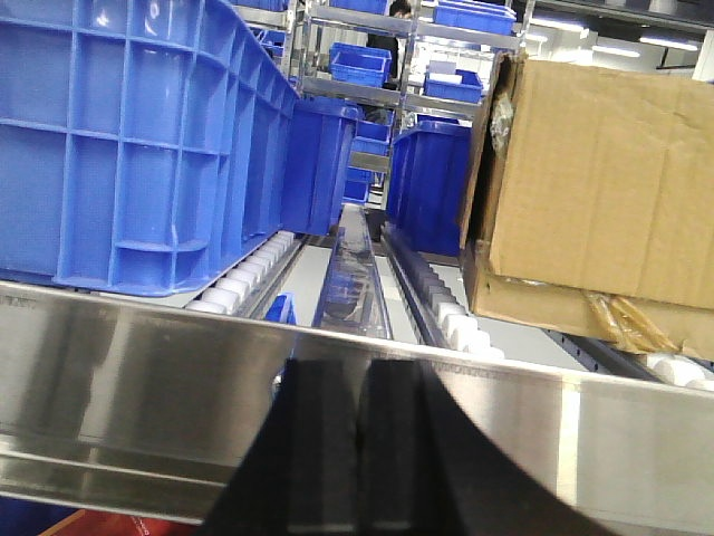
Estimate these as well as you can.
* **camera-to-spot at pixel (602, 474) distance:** 250 mm
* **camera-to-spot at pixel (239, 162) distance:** 415 mm
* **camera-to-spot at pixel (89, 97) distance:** 285 mm
